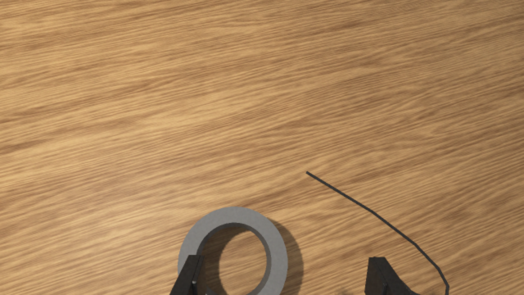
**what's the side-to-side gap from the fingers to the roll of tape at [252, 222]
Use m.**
left by 0.021 m

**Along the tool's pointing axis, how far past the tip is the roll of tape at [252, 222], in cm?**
16.9 cm

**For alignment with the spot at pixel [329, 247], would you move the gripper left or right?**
right

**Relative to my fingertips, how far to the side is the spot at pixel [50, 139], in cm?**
left by 27.5 cm

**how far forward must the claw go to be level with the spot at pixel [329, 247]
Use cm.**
20.0 cm

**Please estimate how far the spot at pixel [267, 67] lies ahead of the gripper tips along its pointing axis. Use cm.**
34.4 cm

